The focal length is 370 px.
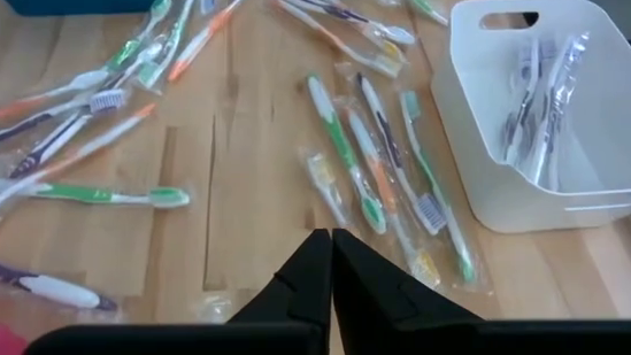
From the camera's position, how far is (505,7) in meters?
0.34

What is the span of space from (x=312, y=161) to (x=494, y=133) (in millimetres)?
175

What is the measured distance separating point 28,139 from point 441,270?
1.199ft

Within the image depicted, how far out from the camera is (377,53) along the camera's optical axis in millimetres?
398

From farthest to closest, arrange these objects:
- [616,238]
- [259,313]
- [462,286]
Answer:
[616,238], [462,286], [259,313]

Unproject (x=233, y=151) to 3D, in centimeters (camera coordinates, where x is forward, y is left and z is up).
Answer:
(33.3, 7.3, 2.4)

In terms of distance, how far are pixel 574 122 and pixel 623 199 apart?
13.3cm

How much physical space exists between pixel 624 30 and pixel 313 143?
2172 millimetres

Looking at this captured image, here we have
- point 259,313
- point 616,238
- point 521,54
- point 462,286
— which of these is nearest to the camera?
point 259,313

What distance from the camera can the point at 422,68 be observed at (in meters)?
0.40

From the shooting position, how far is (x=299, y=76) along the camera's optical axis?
15.11 inches

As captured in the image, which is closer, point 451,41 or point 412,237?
point 412,237

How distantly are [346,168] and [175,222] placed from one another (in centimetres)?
14.9

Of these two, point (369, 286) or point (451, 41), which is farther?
point (451, 41)

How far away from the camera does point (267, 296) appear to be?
66 mm

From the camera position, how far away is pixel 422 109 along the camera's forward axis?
36.7 cm

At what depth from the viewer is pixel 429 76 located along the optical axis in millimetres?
392

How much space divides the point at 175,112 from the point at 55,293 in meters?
0.18

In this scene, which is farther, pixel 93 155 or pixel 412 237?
pixel 93 155

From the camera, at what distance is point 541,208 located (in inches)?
10.34

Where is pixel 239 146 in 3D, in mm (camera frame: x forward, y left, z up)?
(336, 69, 28)

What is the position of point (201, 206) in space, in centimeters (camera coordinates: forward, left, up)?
(30.4, 9.4, -2.4)

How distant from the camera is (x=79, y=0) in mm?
399
